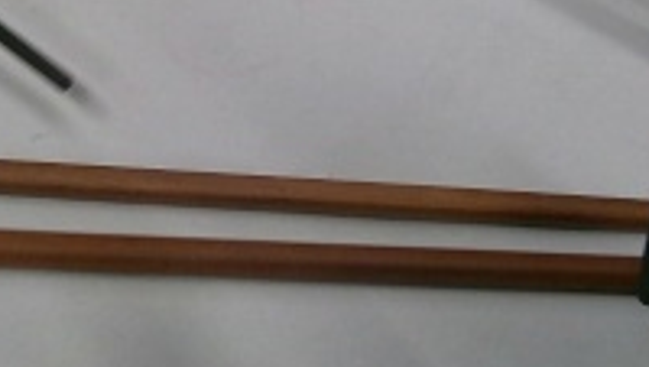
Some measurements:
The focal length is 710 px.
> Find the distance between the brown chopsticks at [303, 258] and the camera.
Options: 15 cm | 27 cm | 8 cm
15 cm
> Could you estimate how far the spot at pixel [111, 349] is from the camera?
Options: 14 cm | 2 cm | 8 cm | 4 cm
14 cm
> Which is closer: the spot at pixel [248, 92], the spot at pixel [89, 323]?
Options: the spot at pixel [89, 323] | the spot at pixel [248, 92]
the spot at pixel [89, 323]
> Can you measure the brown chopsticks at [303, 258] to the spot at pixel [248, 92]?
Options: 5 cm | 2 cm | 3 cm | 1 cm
5 cm
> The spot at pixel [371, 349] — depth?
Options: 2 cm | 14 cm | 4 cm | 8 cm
14 cm
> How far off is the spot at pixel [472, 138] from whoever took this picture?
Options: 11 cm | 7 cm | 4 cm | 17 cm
17 cm
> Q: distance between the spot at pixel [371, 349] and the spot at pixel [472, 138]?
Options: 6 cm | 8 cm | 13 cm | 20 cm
6 cm
